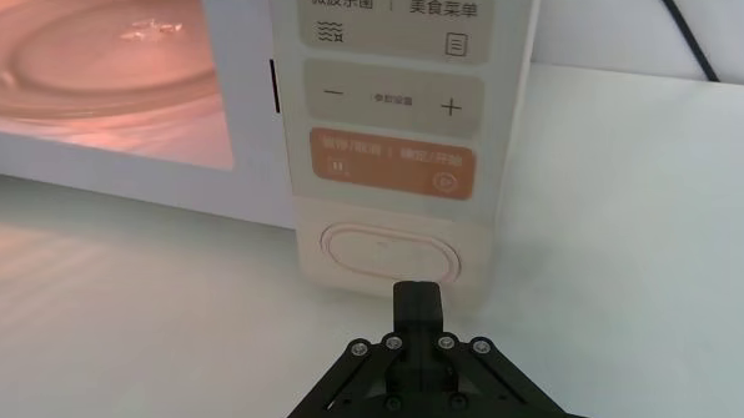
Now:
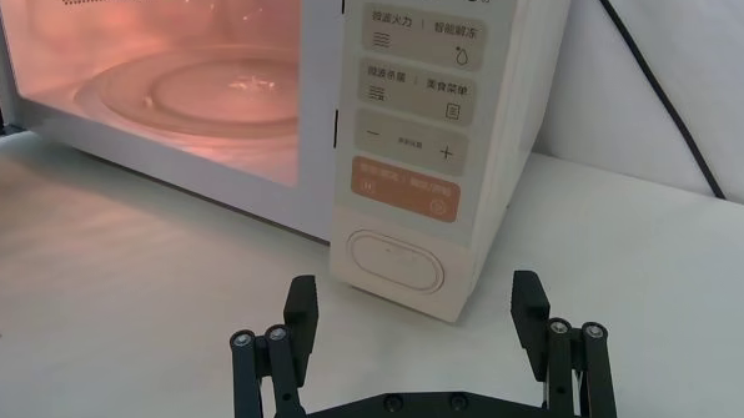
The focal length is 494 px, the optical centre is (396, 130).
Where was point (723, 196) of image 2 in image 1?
[716, 78]
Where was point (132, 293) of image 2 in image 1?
[33, 362]
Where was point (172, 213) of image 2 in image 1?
[77, 224]
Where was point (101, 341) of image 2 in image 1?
out of view
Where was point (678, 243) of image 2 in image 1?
[688, 144]
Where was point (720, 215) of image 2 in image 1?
[720, 103]
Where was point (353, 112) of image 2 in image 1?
[299, 66]
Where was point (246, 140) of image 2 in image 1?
[155, 111]
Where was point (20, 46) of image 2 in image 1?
out of view
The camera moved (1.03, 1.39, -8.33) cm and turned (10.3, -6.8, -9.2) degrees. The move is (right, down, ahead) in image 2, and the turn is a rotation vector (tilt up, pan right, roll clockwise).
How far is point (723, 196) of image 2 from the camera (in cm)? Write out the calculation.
In image 1: (716, 78)
Lens distortion: small
Corrected for the turn = (716, 78) rotated by (-10.3, 6.8, 9.2) degrees = (806, 228)
Parallax in x = 806 - 723 = 83 px
Pixels from centre = 806 - 396 = 410 px
Depth = (focal length · move right - pixels from centre · move ahead) / parallax = (494 · 1.03 - 410 · (-8.33)) / 83 = (508.82 - (-3415.3)) / 83 = 3924.12 / 83 = 47.3 cm
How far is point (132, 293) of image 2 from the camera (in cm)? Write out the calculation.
In image 1: (33, 362)
Lens distortion: small
Corrected for the turn = (33, 362) rotated by (-10.3, 6.8, 9.2) degrees = (50, 395)
Parallax in y = 395 - 293 = 102 px
Pixels from centre = 395 - 130 = 265 px
Depth = (focal length · move down - pixels from centre · move ahead) / parallax = (494 · 1.39 - 265 · (-8.33)) / 102 = (686.66 - (-2207.45)) / 102 = 2894.11 / 102 = 28.4 cm
